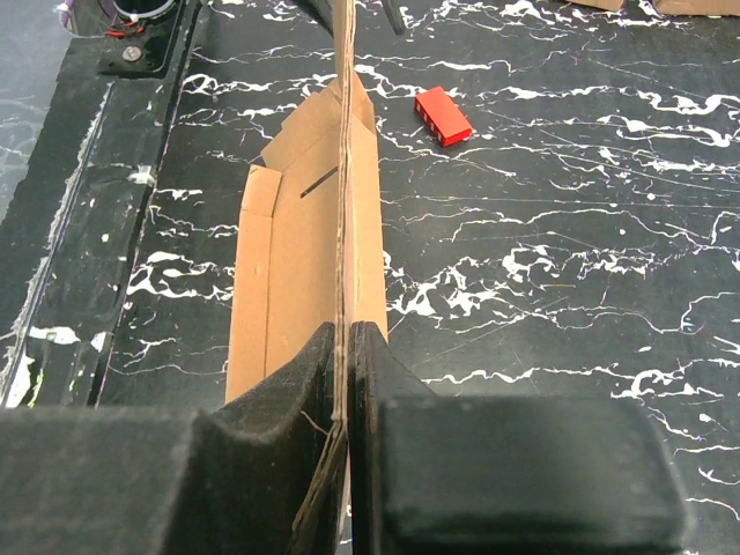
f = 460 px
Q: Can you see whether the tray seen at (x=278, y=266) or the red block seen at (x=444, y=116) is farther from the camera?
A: The more distant is the red block.
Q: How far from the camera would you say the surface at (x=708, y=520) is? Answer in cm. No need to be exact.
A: Estimated at 30 cm.
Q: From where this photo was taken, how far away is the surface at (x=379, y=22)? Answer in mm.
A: Depth: 493 mm.
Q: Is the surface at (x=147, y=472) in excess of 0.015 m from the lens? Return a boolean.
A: True
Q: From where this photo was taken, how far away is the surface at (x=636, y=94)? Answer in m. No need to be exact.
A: Depth: 0.45 m.
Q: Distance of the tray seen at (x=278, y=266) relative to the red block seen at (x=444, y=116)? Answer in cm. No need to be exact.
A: I'd say 21 cm.
